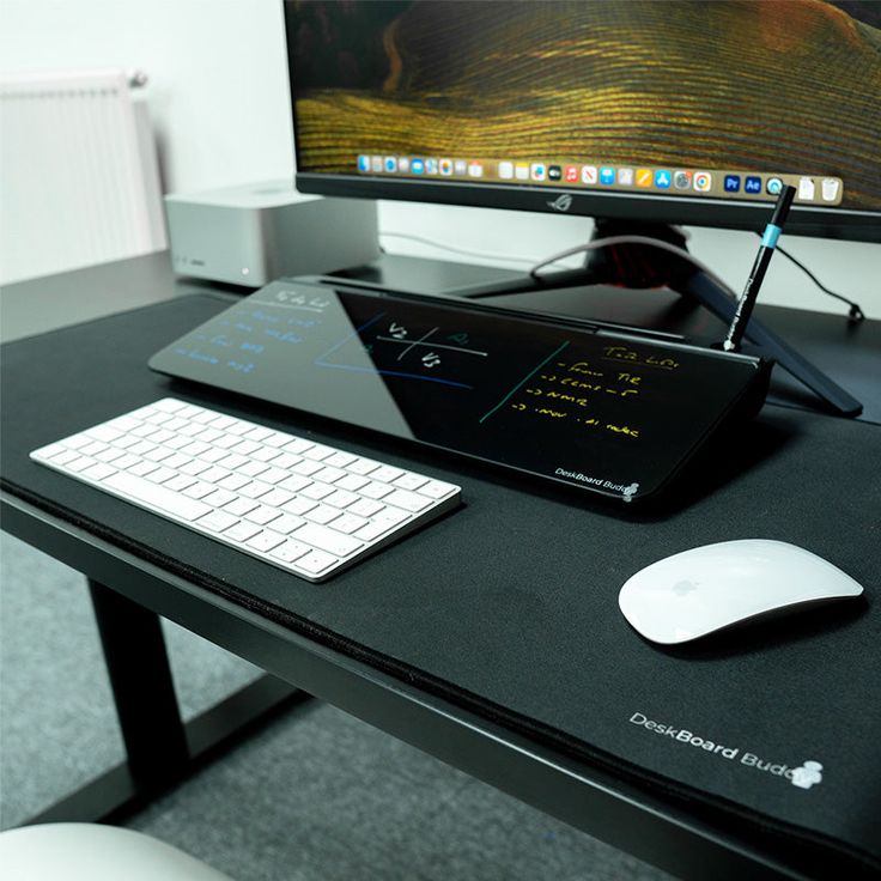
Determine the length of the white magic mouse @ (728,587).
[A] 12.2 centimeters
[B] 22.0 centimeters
[A] 12.2 centimeters
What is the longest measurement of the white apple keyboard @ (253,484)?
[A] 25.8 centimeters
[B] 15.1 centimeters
[A] 25.8 centimeters
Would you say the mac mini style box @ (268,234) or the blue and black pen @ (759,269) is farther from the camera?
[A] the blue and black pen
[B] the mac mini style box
[B] the mac mini style box
